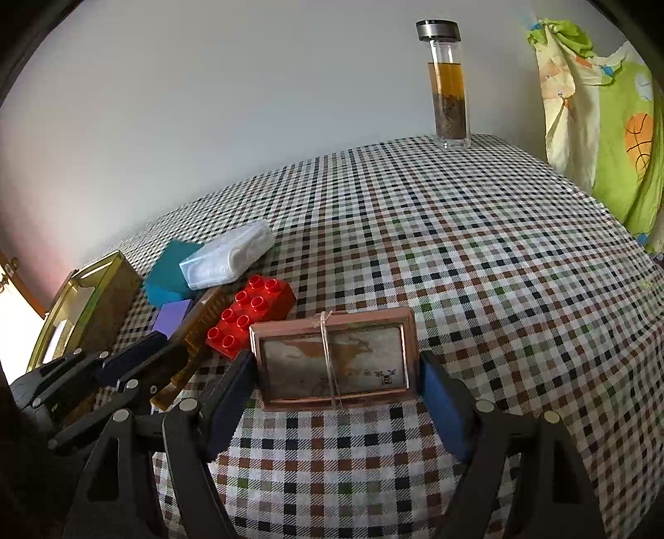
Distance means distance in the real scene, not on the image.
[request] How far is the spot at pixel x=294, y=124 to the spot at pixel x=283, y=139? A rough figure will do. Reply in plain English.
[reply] Best guess: 3 centimetres.
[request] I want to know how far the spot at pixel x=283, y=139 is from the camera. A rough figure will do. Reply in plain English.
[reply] Approximately 36 centimetres.
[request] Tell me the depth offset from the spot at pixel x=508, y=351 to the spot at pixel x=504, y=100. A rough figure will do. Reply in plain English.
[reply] 19 centimetres, approximately.
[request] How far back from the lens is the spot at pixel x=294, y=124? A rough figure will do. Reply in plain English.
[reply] 35 centimetres, roughly.
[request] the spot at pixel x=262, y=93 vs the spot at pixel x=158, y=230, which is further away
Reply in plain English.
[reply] I'd go with the spot at pixel x=158, y=230.
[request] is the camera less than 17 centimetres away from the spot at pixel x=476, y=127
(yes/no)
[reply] no
